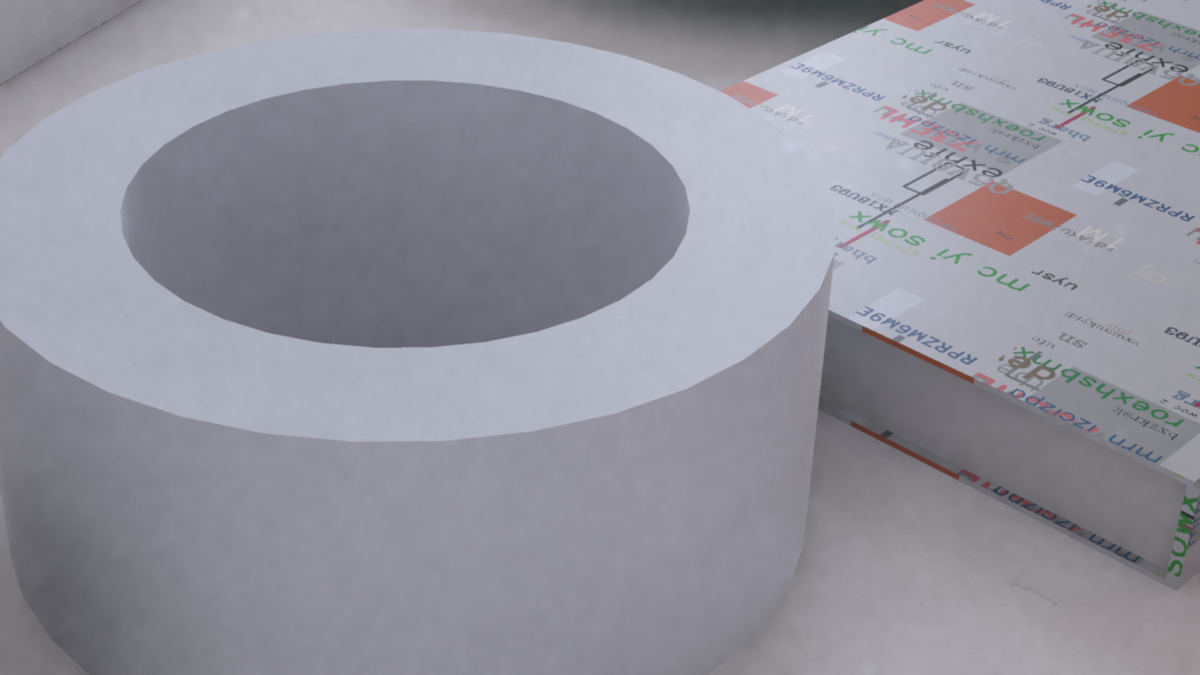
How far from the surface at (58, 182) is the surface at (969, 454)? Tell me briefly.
Best guess: 5.4 inches.
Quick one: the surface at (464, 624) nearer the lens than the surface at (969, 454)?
yes
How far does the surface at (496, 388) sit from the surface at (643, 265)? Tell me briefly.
My estimate is 2.8 inches.
